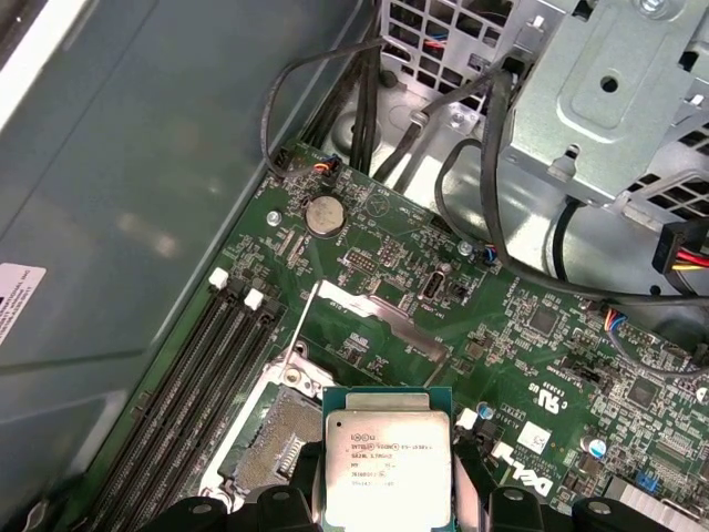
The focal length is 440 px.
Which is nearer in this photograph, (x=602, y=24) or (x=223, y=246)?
(x=602, y=24)

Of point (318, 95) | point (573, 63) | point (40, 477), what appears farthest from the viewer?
point (318, 95)

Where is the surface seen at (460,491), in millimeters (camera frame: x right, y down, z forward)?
(33, 67, 134)

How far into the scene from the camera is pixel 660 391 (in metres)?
0.21

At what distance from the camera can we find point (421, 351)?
0.22 metres

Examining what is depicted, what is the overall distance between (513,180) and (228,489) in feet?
0.72

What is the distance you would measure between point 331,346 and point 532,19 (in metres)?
0.17

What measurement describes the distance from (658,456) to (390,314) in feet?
0.48

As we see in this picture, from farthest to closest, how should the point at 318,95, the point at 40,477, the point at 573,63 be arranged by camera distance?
1. the point at 318,95
2. the point at 40,477
3. the point at 573,63

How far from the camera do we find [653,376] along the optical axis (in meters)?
0.21

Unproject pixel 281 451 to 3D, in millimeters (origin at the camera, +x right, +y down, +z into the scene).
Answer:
(-35, 89, 216)

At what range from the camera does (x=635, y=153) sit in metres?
0.14

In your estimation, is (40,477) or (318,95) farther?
(318,95)

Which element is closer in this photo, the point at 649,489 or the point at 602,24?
the point at 602,24

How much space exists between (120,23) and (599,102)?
147 mm

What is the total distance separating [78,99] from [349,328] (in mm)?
152

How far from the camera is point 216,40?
146 millimetres

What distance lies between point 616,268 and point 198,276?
22.2 centimetres

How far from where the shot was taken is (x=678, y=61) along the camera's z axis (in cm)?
15.3

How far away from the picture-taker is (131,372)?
0.22 m

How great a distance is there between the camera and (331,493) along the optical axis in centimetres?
14.5

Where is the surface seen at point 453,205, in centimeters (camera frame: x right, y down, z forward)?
(5.6, -3.7, 24.2)

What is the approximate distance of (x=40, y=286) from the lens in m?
0.13
